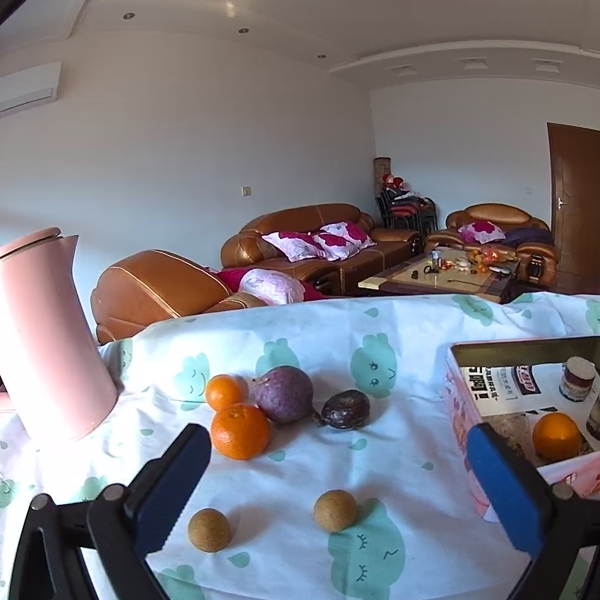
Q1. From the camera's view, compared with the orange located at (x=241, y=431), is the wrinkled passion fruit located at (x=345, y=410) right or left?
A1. Right

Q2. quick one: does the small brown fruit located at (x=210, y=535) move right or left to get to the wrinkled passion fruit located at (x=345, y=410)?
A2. Right

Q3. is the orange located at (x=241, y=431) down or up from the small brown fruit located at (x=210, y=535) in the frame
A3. Up

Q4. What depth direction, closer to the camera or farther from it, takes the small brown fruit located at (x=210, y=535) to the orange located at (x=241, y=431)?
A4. Farther

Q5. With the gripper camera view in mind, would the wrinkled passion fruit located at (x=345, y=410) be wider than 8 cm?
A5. No

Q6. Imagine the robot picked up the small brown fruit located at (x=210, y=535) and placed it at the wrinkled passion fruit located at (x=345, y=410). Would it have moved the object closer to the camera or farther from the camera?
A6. Farther

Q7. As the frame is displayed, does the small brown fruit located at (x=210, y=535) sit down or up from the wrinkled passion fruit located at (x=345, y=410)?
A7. Down

